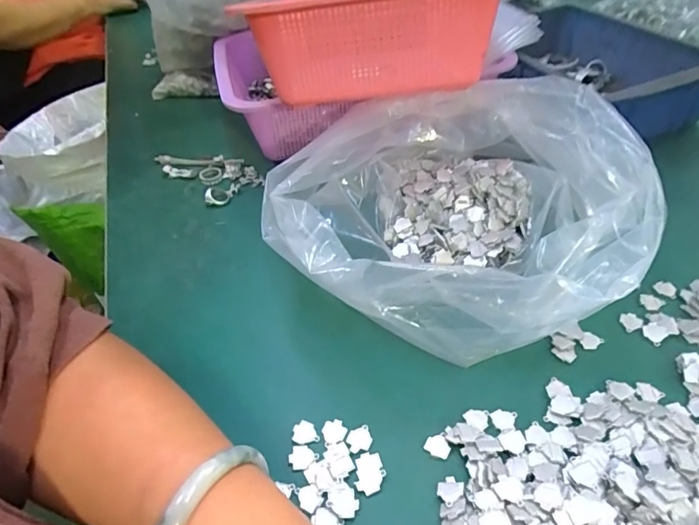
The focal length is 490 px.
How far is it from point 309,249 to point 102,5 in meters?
0.84

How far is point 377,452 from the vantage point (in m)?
0.28

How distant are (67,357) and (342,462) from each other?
15.7 centimetres

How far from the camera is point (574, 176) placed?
373 millimetres

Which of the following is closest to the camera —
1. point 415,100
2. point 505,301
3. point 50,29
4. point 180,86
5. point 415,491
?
point 415,491

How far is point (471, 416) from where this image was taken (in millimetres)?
296

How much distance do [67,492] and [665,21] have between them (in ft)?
2.83

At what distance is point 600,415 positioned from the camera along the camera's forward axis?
11.35 inches

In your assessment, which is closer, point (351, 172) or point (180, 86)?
point (351, 172)

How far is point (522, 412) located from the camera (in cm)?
29.7

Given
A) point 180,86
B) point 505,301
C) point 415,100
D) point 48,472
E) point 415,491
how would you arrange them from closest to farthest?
point 48,472 < point 415,491 < point 505,301 < point 415,100 < point 180,86

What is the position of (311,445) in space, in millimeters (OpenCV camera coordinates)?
(-23, 109, 289)

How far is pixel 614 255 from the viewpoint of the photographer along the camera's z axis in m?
0.32

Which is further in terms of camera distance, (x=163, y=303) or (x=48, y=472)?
(x=163, y=303)

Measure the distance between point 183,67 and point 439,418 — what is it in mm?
569

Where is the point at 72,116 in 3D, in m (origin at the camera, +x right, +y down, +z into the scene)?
(-0.538, -0.284, 0.947)

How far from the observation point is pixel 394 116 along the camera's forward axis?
0.41 meters

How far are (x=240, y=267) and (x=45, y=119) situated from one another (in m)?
0.69

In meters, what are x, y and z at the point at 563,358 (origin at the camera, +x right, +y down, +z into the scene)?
(0.143, 0.064, 0.326)

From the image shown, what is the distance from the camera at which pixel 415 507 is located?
0.26 m

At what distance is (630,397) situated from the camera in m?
0.30

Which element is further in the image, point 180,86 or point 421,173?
point 180,86

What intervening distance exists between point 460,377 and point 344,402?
7.8 centimetres
